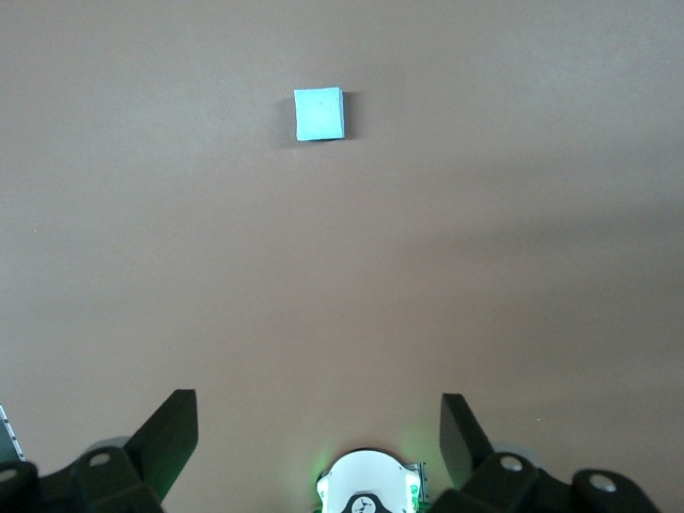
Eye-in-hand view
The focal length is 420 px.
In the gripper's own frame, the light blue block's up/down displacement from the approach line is 21.6 cm up.
